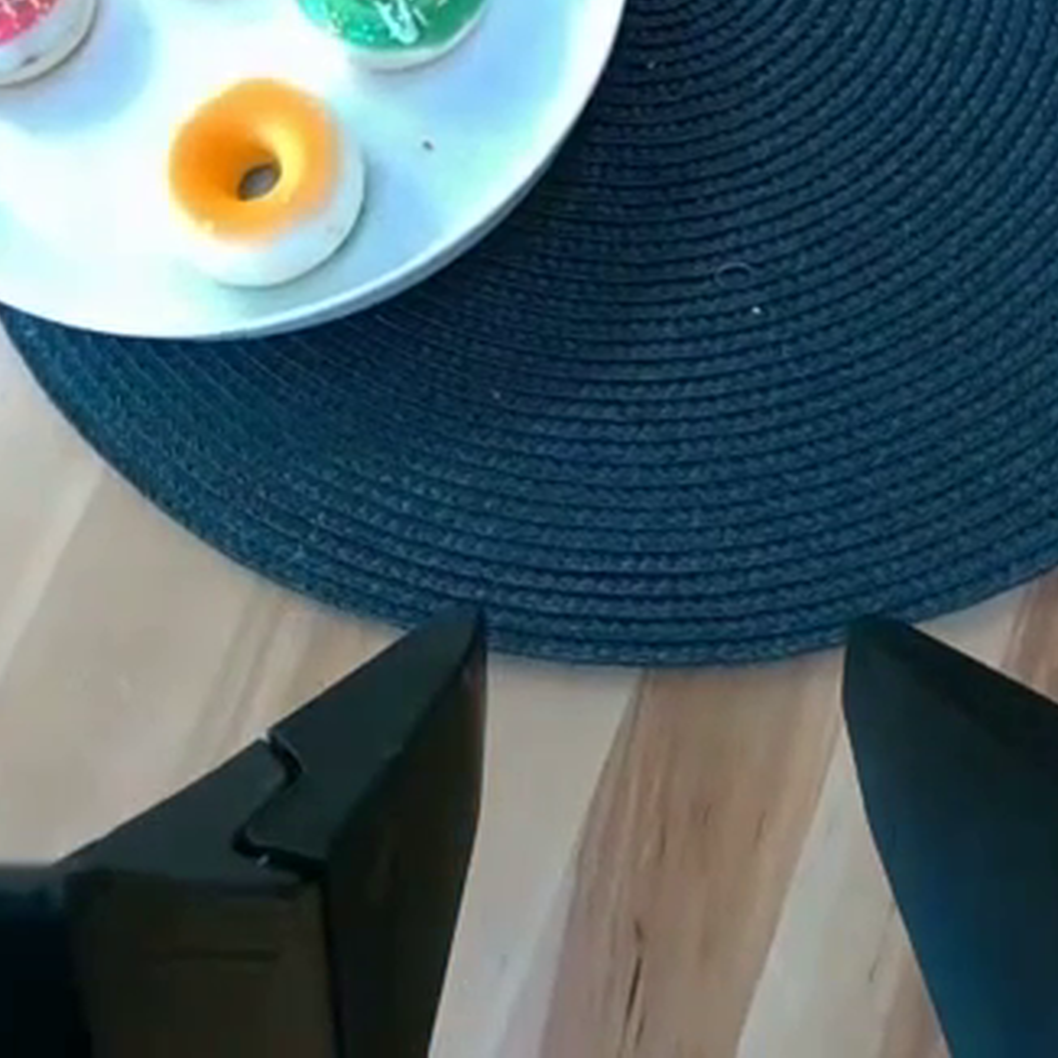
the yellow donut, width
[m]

Around 0.041 m

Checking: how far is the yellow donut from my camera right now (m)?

Around 0.238 m

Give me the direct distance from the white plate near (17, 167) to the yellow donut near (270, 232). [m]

Around 0.081 m

